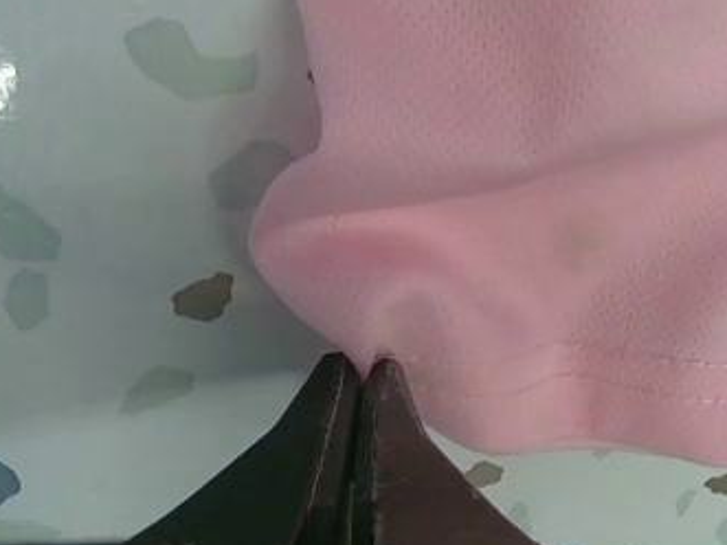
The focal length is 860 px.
farther target (the point at <396, 126>, the point at <240, 414>)	The point at <240, 414>
farther target (the point at <697, 445>, the point at <271, 466>)	The point at <697, 445>
distance camera to the point at <126, 403>	15.4 centimeters
